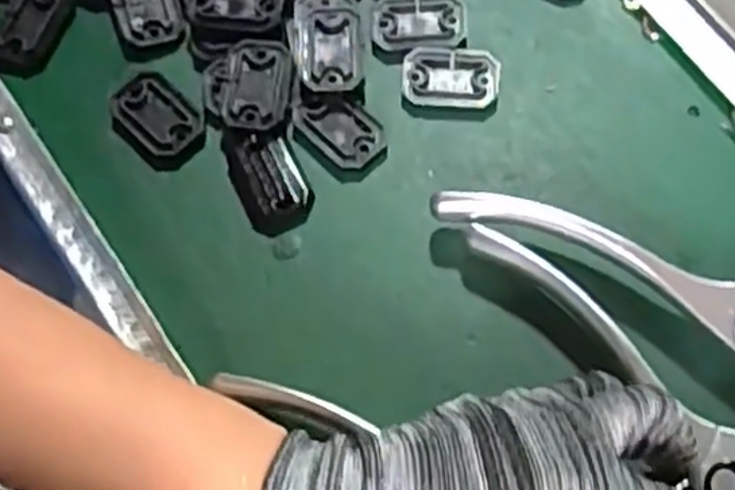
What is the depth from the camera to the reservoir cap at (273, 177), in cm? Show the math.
Edges: (228, 129), (279, 235)
Real span across the line of sight ≈ 4.9 cm
Apparent span = √((279 − 228)² + (235 − 129)²) = 118 px
Focal length ≈ 870 px
Depth = focal length × real span ÷ apparent span = 870 × 4.9 ÷ 118 = 36.1 cm
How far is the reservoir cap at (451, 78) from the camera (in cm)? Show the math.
Edges: (401, 76), (500, 81)
Real span across the line of sight ≈ 4.3 cm
Apparent span = √((500 − 401)² + (81 − 76)²) = 99 px
Depth = focal length × real span ÷ apparent span = 870 × 4.3 ÷ 99 = 37.8 cm
